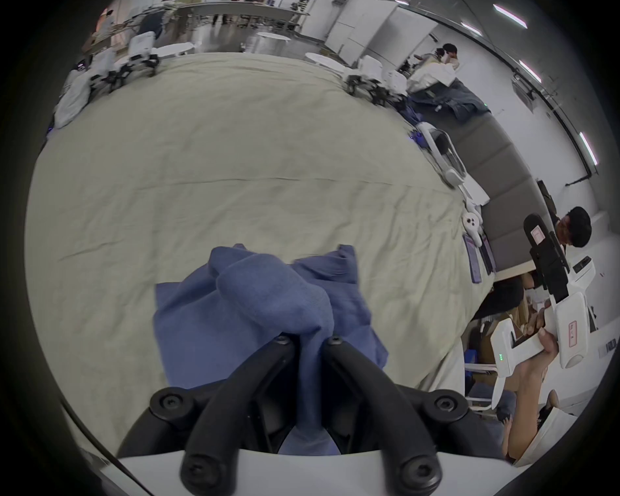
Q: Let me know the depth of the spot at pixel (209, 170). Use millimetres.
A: 233 millimetres from the camera.
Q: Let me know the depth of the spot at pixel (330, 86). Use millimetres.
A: 503 millimetres from the camera.
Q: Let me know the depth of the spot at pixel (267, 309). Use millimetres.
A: 99 millimetres from the camera.
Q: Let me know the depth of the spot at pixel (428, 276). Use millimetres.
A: 333 millimetres from the camera.
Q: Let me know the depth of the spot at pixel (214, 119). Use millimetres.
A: 269 millimetres from the camera.
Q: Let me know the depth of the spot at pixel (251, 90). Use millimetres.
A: 342 millimetres from the camera.
